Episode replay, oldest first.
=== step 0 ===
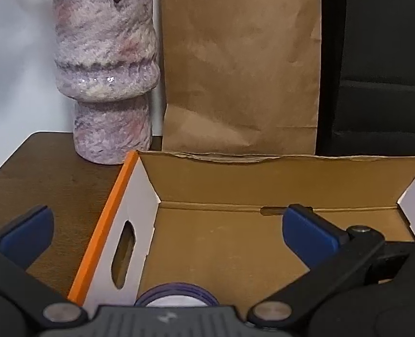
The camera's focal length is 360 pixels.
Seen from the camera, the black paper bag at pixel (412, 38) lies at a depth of 14.2 in.
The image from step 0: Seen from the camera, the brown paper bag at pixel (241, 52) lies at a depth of 16.6 in.
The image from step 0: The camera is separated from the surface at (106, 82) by 15.1 in.
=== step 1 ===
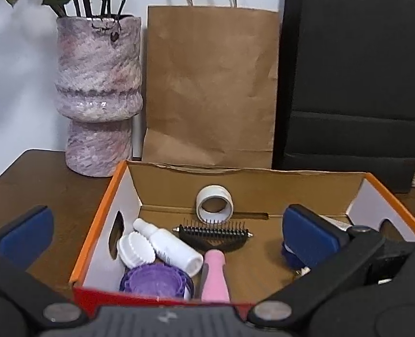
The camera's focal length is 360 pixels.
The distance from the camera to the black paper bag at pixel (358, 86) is 19.4 in.
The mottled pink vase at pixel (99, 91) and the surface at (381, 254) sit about 17.1 in from each other.
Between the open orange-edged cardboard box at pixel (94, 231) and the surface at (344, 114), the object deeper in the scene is the surface at (344, 114).
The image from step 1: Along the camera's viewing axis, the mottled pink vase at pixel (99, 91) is 18.1 in out.
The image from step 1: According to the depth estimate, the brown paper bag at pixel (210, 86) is 20.7 in from the camera.
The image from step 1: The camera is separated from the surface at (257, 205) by 18.5 in.
